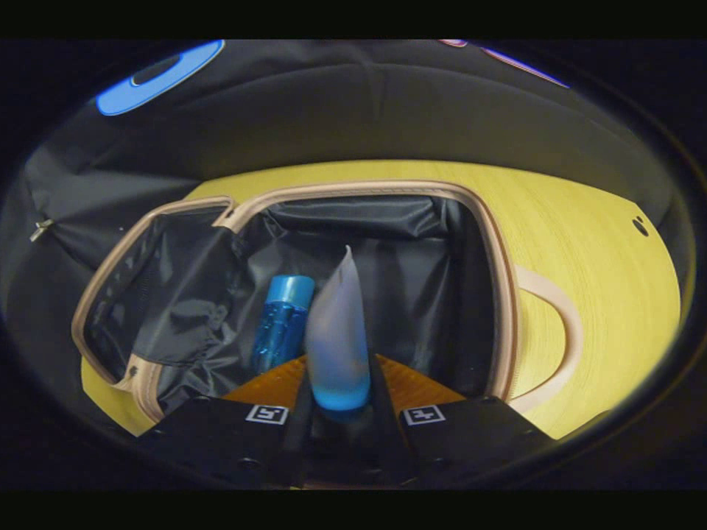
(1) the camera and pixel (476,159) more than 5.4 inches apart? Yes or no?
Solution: yes
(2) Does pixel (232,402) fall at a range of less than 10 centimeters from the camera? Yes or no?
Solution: yes
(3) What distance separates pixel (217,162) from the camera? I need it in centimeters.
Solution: 38.6 centimeters
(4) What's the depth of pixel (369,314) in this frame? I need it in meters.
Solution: 0.187 meters
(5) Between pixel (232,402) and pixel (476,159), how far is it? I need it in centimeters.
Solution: 48.9 centimeters
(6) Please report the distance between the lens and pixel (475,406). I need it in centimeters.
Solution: 5.9 centimeters
